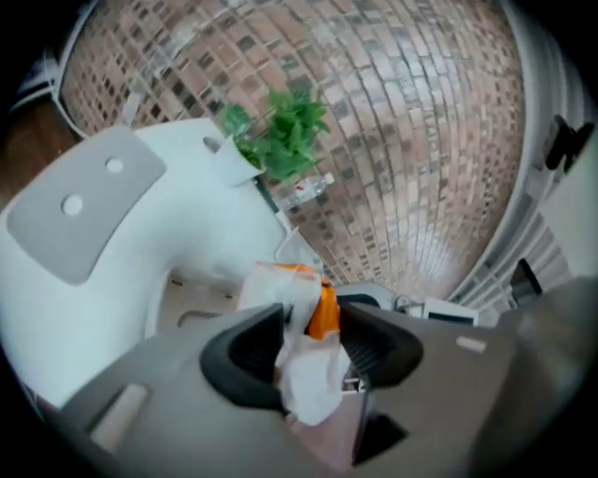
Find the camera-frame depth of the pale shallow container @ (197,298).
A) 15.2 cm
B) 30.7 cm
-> A
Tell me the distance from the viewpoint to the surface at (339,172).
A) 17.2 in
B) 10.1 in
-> A
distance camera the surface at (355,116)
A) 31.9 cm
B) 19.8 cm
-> A
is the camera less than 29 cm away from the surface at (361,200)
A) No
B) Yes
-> A
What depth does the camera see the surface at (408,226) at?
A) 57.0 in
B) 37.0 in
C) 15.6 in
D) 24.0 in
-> D
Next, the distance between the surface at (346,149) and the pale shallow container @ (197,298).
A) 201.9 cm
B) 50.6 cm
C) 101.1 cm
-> B
